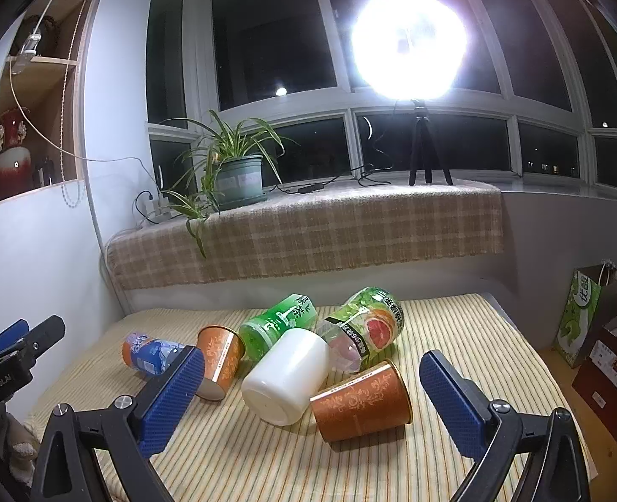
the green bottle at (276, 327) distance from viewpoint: 35.1 cm
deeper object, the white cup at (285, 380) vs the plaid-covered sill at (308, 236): the plaid-covered sill
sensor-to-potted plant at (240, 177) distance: 58.4 cm
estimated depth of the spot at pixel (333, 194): 49.9 cm
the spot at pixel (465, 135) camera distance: 104.2 cm
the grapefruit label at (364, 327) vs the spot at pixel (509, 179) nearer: the grapefruit label at (364, 327)
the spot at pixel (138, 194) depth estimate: 70.3 cm
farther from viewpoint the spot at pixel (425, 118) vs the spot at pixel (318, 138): the spot at pixel (318, 138)
